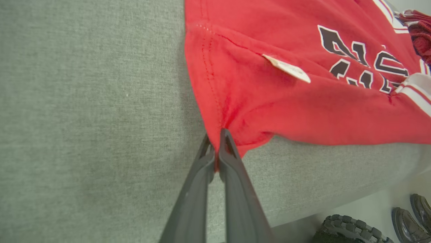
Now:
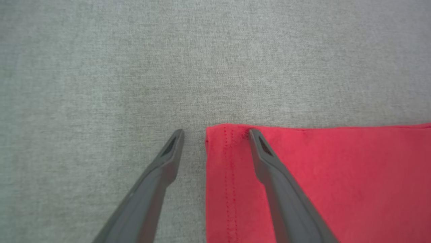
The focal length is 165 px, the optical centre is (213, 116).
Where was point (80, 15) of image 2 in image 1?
out of view
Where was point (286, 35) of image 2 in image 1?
out of view
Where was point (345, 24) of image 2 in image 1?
out of view
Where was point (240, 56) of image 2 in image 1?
out of view
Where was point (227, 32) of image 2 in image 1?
out of view
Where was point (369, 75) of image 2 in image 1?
out of view
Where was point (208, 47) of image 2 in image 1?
out of view
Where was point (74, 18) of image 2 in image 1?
out of view
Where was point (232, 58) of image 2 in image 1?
out of view
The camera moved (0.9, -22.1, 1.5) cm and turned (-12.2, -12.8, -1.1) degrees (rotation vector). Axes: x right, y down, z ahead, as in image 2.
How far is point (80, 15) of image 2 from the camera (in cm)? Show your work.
Match in image 1: out of view, so can't triangulate
Depth by eye ≈ 10.4 cm
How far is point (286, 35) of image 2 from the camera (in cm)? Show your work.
Match in image 1: out of view, so can't triangulate
Depth by eye ≈ 11.6 cm
